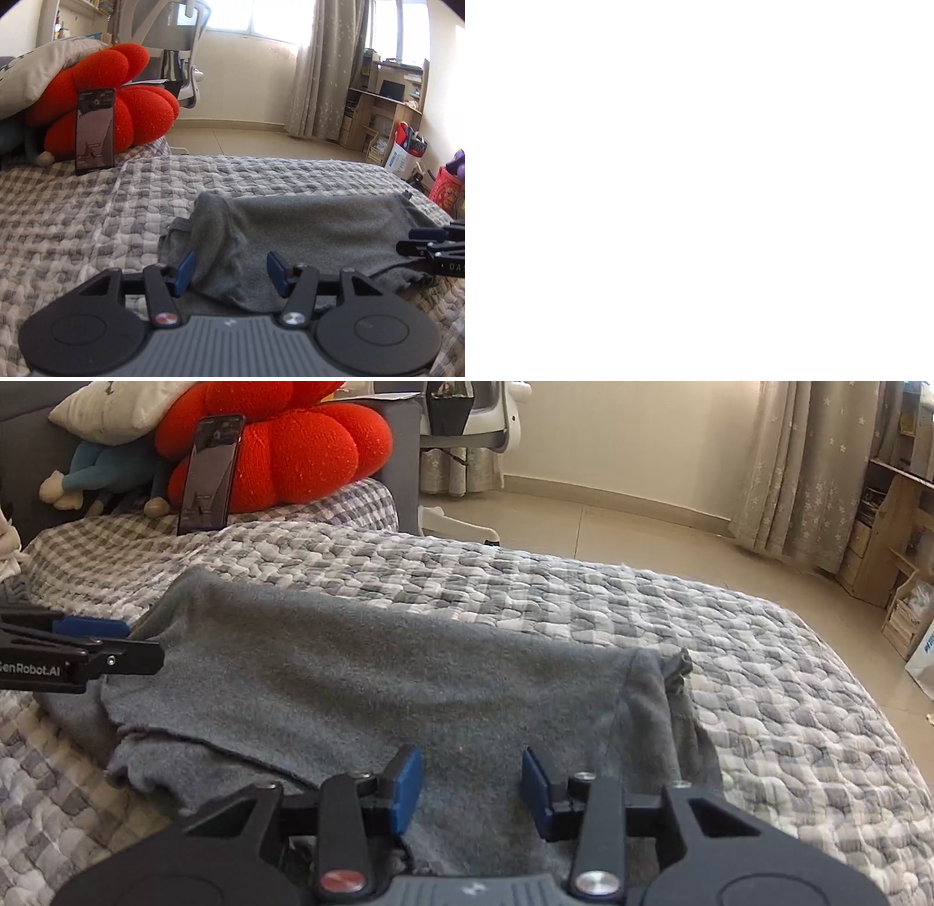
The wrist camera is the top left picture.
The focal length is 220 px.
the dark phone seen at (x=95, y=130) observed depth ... 31.6cm.
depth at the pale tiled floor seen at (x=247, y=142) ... 185.9cm.
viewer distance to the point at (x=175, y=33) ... 75.2cm.
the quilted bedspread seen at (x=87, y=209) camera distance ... 24.3cm.
